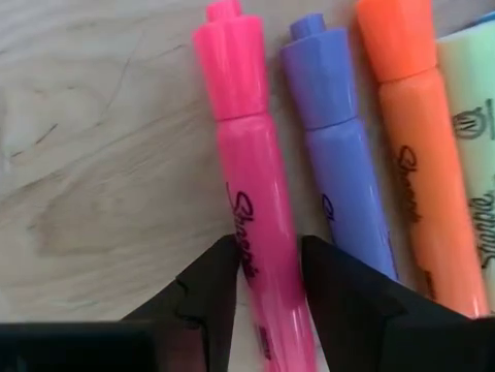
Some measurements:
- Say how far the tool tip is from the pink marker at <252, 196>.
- 2.7 cm
